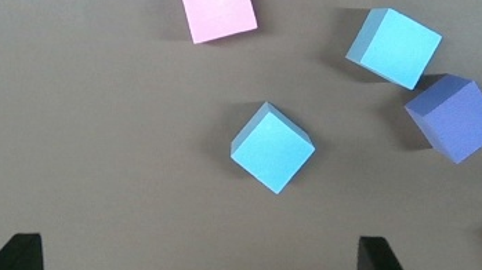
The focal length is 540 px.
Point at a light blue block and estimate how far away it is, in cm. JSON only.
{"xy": [392, 46], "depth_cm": 51.7}
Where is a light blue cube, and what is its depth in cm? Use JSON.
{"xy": [271, 148], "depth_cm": 52.6}
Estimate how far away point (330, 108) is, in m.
0.585
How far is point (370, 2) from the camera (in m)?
0.575
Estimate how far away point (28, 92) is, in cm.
57.7
